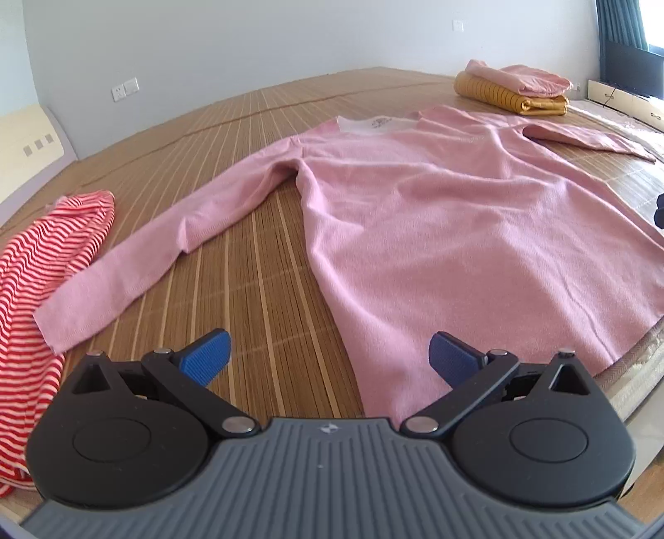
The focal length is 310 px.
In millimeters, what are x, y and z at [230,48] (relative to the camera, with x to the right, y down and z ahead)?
(-556, -1174, 1372)

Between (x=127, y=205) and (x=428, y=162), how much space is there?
460 millimetres

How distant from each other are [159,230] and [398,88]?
80.9 cm

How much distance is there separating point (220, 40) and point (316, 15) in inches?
21.94

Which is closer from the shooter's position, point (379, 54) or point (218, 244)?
point (218, 244)

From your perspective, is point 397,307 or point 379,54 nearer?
point 397,307

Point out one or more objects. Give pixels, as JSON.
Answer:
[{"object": "red-and-white striped garment", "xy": [45, 265]}]

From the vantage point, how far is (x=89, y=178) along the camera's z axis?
32.22 inches

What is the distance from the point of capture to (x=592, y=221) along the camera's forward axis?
217mm

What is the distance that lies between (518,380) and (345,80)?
1334 mm

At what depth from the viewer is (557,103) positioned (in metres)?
0.468

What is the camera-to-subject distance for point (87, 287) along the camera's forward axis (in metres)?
0.251

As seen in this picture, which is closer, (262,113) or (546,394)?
(546,394)

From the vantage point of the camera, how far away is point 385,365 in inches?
6.28

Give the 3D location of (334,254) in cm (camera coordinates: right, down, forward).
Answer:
(0.3, -0.4, 23.4)

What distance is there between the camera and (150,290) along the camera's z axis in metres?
0.251

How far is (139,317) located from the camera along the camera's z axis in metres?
0.226

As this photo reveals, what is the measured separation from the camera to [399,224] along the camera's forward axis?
0.252 meters
